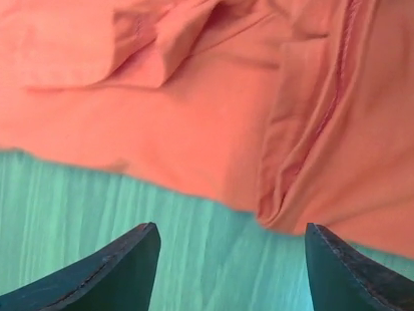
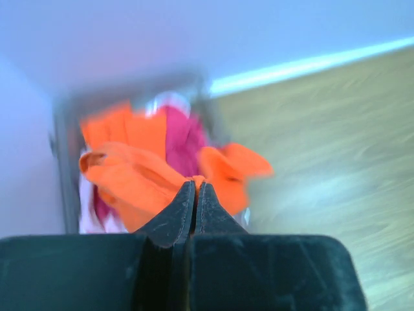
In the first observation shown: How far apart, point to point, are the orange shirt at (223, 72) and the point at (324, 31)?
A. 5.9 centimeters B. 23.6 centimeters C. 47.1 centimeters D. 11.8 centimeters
A. 5.9 centimeters
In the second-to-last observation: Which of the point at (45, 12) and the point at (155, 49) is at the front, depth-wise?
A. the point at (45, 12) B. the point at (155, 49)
B. the point at (155, 49)
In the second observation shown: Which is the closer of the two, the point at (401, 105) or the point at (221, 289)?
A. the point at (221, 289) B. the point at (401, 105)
A. the point at (221, 289)
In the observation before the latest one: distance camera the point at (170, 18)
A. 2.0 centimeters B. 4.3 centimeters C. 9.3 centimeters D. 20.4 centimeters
D. 20.4 centimeters
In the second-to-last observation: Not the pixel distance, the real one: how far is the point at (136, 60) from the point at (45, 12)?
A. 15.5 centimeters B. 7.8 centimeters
B. 7.8 centimeters
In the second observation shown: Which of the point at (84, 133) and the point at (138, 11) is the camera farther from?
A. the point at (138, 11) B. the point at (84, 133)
B. the point at (84, 133)
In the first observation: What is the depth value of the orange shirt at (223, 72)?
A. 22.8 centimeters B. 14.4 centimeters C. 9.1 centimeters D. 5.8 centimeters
A. 22.8 centimeters
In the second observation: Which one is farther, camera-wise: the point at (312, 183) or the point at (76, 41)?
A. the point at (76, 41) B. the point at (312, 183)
B. the point at (312, 183)
